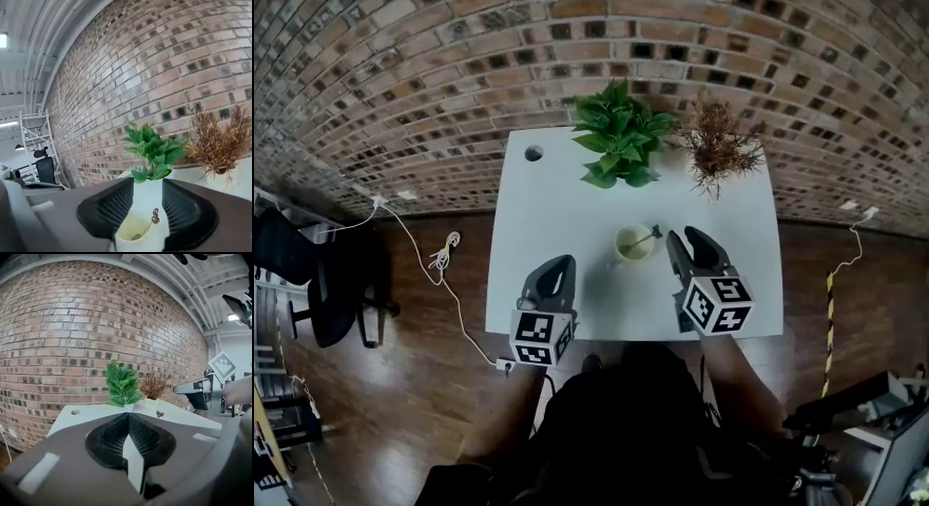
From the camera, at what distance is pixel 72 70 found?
1.018m

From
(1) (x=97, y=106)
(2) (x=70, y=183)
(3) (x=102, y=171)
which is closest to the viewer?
(1) (x=97, y=106)

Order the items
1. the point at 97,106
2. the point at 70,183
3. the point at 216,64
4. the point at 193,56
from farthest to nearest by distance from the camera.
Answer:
1. the point at 70,183
2. the point at 97,106
3. the point at 193,56
4. the point at 216,64

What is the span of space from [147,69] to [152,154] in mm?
439

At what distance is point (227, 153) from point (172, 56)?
476 mm

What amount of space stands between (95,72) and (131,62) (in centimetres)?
36.2

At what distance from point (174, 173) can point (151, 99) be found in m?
0.405

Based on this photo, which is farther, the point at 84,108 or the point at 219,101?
the point at 84,108

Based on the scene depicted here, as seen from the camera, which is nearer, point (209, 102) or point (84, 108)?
point (209, 102)

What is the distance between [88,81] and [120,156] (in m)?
0.682

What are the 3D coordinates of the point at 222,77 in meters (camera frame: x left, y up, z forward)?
(-0.387, 0.220, 0.251)

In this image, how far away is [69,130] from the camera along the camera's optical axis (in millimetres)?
1193

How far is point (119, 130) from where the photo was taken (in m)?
0.639

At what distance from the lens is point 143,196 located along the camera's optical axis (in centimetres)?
32.8

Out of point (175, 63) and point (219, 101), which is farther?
point (175, 63)

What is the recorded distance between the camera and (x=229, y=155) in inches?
5.59

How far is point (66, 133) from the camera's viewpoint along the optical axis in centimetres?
127.3

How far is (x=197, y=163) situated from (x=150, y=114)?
35.3 cm

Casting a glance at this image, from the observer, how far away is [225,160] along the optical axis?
0.151m

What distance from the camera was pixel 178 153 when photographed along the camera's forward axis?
0.956 ft

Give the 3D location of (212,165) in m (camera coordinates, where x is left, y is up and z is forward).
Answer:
(-0.231, -0.106, 0.178)

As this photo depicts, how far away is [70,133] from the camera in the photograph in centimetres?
117.9

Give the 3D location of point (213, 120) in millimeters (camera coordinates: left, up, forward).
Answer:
(-366, 31, 299)
